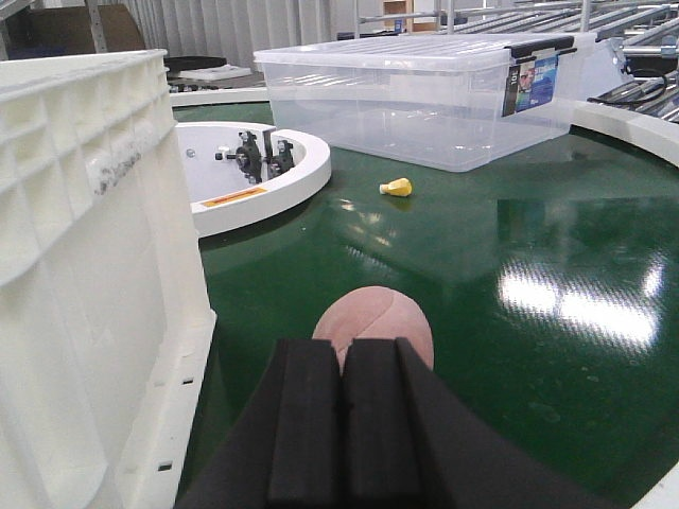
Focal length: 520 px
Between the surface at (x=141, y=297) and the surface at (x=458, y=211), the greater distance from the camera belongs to the surface at (x=458, y=211).
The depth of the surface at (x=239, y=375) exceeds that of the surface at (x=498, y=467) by 12.6 inches.
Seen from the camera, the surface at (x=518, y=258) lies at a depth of 21.1 inches.
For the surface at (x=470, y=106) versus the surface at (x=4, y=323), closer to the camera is the surface at (x=4, y=323).
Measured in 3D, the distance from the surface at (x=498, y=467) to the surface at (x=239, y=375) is 13.4 inches.
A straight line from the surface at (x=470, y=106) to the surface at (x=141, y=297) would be 23.2 inches long.
